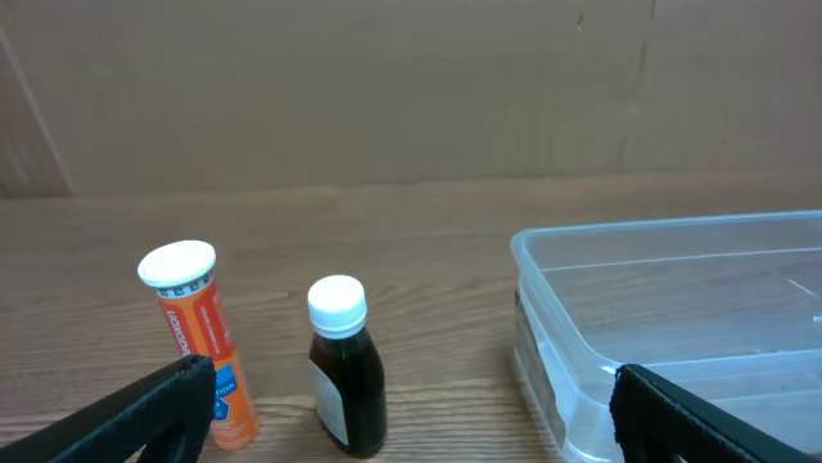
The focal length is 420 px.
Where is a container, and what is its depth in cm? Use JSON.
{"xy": [175, 270], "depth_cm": 19.4}
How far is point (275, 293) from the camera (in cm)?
39.4
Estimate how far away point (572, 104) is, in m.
0.589
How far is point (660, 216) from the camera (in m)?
0.518
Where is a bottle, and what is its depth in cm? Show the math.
Position in the image: (347, 365)
Edges: (314, 371), (380, 361)
Apparent size = sqrt((380 - 314)^2 + (371 - 361)^2) = 67 px
True size: about 3.7 cm
Distance from the camera = focal length * true size / apparent size = 420 * 3.7 / 67 = 23.2 cm
